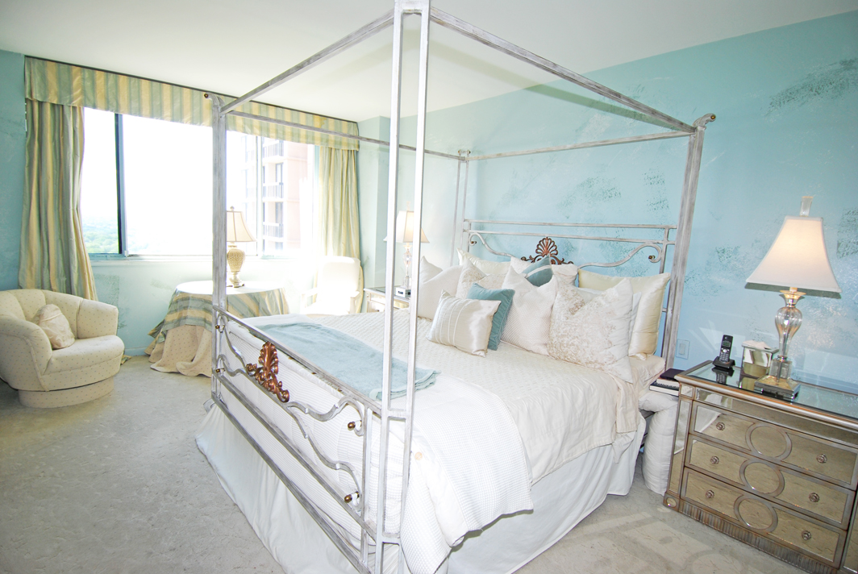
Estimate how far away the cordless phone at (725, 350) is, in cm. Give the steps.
Edges: (732, 336), (719, 369)
True size across the line of sight ≈ 20.9 cm
Size in pixels = √((732 − 719)² + (369 − 336)²) = 35 px
Focal length ≈ 430 px
Depth = focal length × true size ÷ size in pixels = 430 × 20.9 ÷ 35 = 256.8 cm
